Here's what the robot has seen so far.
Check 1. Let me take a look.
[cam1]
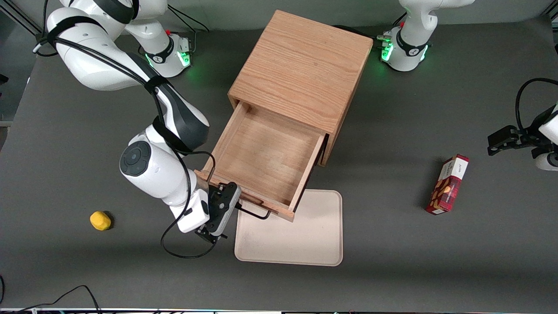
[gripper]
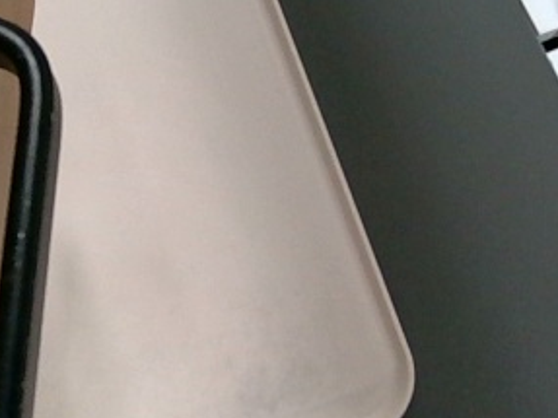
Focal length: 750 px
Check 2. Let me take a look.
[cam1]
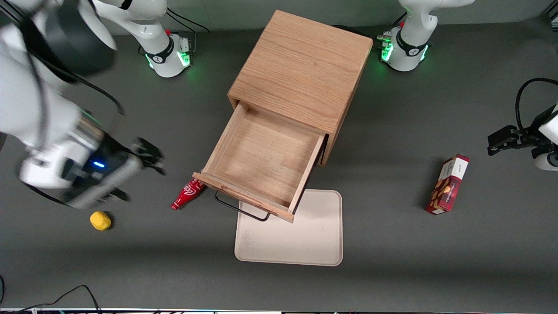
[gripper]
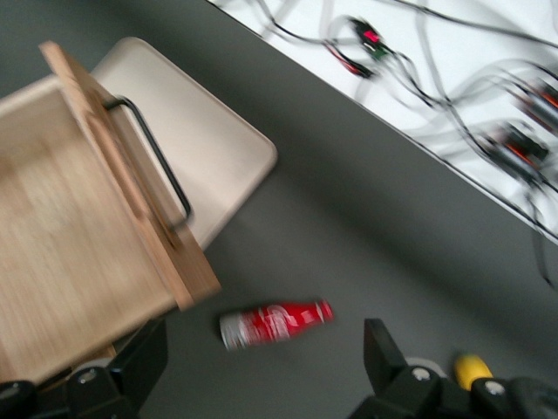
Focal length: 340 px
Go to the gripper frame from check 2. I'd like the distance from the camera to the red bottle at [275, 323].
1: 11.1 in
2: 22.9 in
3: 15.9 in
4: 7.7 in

2

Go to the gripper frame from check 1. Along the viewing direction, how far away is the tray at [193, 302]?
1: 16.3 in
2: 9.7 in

1

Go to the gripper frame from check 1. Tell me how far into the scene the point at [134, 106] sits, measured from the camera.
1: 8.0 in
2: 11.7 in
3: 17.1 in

3

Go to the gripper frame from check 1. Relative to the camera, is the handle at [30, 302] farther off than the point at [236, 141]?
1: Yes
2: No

2

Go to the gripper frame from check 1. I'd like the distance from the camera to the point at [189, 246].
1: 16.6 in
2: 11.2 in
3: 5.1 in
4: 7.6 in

1

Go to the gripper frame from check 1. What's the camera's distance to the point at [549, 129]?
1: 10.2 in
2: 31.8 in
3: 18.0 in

3

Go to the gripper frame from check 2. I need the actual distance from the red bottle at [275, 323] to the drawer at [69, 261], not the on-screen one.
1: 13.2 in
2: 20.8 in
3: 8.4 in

1

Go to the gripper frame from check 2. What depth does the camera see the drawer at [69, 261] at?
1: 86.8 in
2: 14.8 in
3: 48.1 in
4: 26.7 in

2

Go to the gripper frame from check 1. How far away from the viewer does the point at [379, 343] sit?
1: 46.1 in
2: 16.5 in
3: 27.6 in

2

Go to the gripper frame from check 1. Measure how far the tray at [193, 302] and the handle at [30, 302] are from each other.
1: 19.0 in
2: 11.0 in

2

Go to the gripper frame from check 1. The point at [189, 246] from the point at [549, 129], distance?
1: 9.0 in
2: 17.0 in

1

